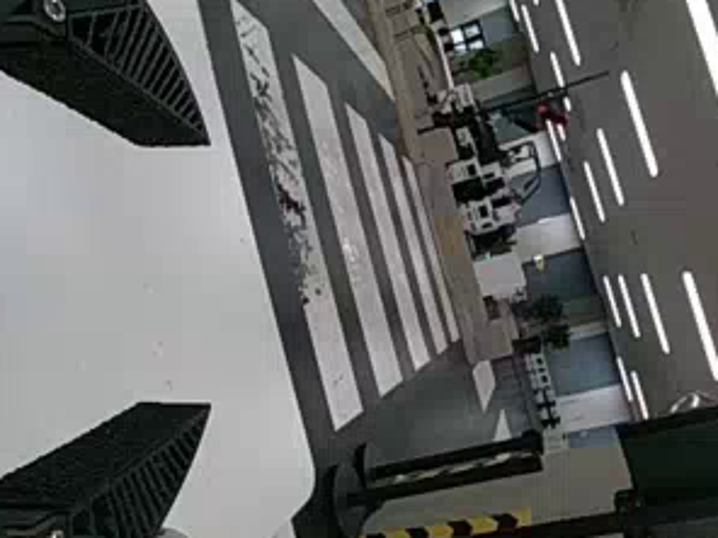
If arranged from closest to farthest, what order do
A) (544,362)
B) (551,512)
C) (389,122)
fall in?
1. (551,512)
2. (389,122)
3. (544,362)

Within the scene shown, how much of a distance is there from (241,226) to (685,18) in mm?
4741

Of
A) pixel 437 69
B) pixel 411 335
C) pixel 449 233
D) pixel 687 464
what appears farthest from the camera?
pixel 437 69

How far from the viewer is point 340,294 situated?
3.033 m

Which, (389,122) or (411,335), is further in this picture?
(389,122)

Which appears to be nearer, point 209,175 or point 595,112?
point 209,175

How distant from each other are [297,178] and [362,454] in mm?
1502

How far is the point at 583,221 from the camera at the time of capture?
12828 mm

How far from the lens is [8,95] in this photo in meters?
0.410

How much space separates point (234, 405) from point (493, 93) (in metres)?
15.309

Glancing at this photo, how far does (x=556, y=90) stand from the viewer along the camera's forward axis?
6.092m

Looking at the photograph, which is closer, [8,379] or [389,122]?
[8,379]

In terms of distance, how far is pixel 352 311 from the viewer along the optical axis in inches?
124.29

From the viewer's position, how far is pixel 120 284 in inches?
17.78

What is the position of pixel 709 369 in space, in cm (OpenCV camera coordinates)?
(403.6, 116.1, 577.2)

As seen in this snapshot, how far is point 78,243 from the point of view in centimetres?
42.4

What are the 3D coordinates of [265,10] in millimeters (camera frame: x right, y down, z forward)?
(-553, -1545, 3185)

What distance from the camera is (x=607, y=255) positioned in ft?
34.994

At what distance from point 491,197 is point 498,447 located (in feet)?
23.921

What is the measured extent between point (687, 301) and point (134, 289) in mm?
6876

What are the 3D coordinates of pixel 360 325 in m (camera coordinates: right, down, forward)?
(0.012, 0.346, 3.207)

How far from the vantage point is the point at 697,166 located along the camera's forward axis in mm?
4553

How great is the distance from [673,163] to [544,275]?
377.77 inches
